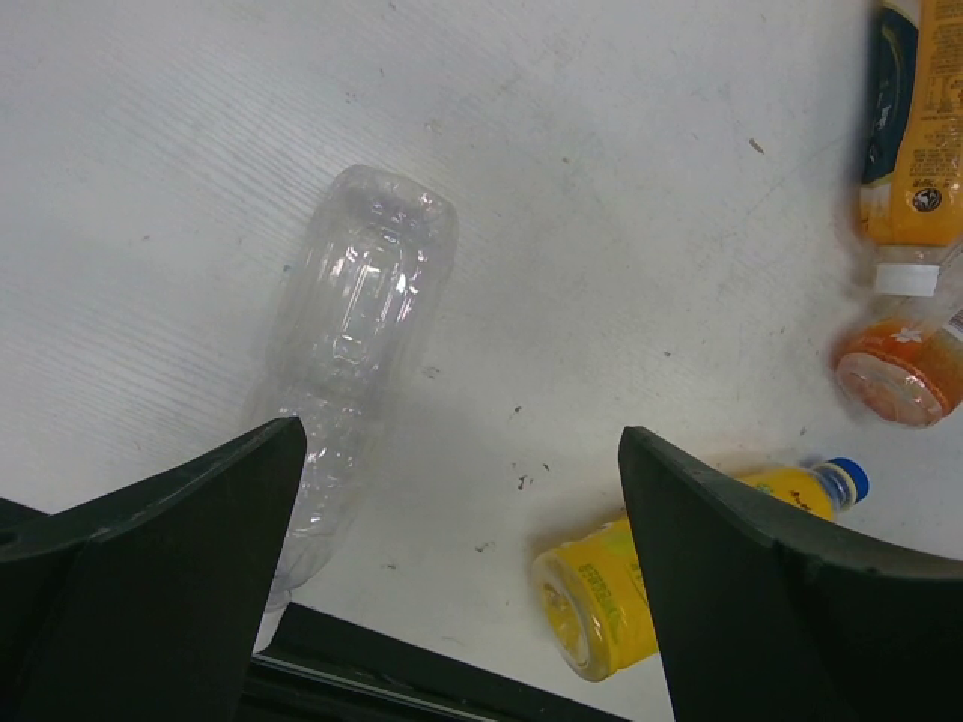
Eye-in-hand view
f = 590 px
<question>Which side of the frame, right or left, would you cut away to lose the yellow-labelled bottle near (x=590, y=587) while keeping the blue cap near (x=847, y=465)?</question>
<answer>left</answer>
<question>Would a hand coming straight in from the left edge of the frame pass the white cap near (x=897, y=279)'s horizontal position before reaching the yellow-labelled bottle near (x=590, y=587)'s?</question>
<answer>no</answer>
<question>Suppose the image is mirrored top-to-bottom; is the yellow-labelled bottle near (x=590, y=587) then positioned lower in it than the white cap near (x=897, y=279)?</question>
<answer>no</answer>
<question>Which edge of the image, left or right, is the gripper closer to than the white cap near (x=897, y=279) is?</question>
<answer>left</answer>
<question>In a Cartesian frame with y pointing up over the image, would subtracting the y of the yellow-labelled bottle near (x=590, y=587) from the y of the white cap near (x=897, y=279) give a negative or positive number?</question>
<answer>positive</answer>
